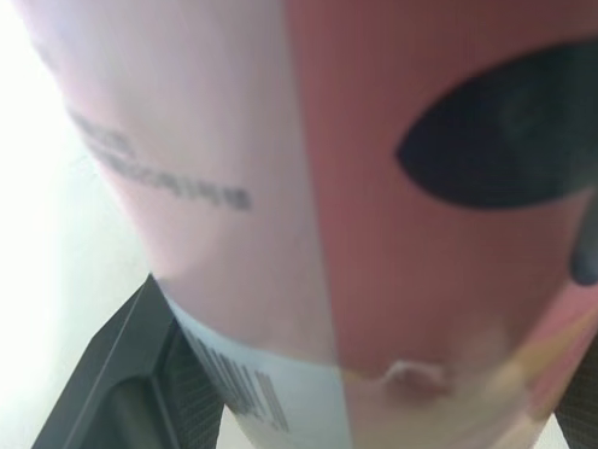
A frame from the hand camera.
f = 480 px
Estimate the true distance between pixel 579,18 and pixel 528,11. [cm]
0.5 cm

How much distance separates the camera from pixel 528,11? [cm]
3.4 cm

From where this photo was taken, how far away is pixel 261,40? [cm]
3.6 cm

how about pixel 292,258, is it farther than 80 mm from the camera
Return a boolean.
false

